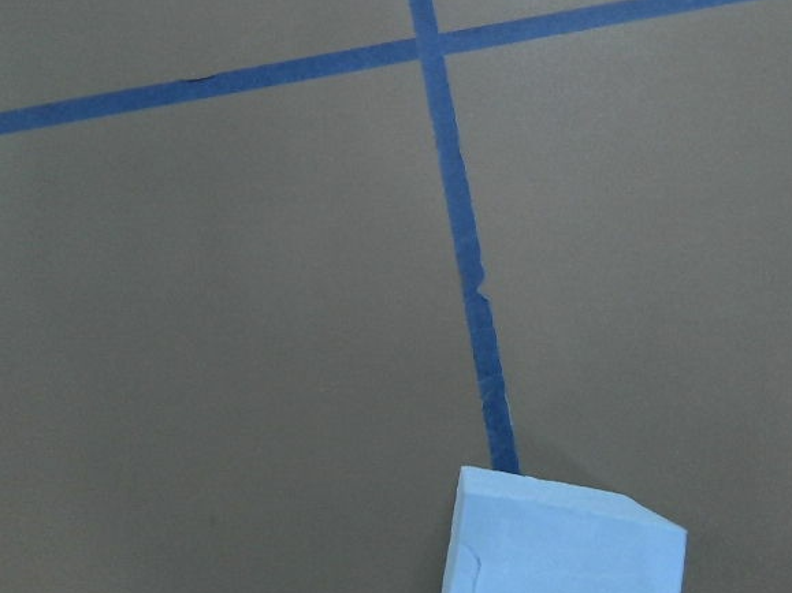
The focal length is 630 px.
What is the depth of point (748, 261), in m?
0.24
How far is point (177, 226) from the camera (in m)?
0.25
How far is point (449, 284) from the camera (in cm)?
24.3
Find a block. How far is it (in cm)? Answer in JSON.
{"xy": [536, 545], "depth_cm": 16.4}
